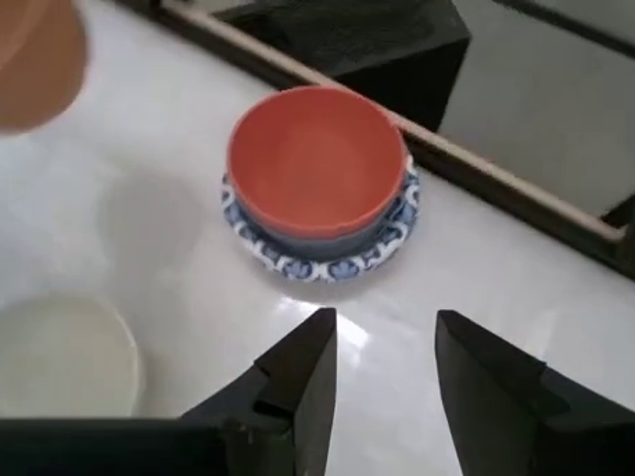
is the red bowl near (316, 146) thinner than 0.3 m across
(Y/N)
Y
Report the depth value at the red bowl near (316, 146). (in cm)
Estimated at 42.8 cm.
